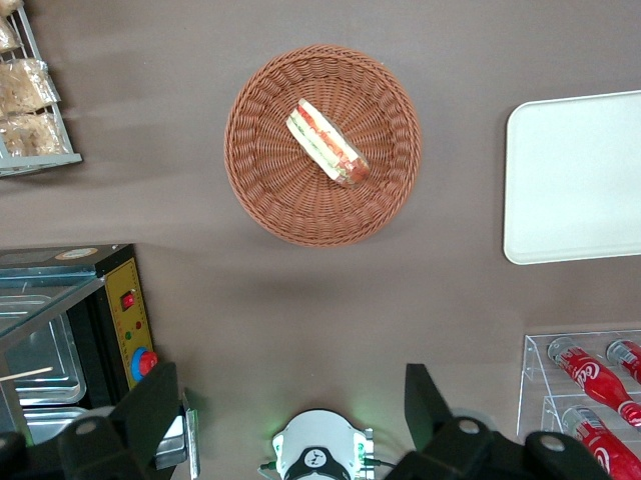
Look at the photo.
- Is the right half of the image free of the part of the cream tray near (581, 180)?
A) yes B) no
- B
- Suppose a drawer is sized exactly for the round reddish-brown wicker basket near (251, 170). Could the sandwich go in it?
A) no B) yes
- B
